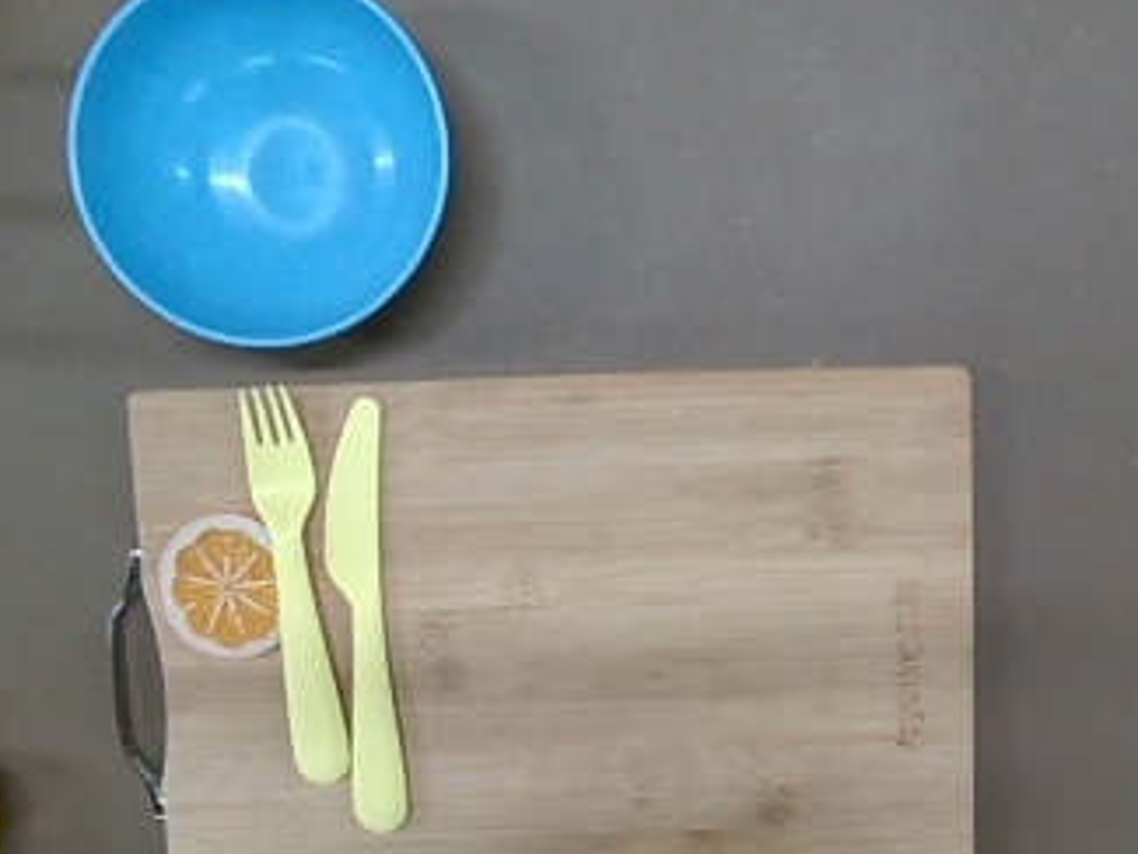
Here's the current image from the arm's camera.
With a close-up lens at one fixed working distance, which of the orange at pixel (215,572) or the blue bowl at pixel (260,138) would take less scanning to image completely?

The orange

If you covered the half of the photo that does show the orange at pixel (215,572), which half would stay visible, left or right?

Right

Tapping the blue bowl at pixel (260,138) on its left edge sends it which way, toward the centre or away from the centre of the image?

Toward the centre

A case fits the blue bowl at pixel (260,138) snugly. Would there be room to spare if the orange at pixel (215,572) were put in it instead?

Yes

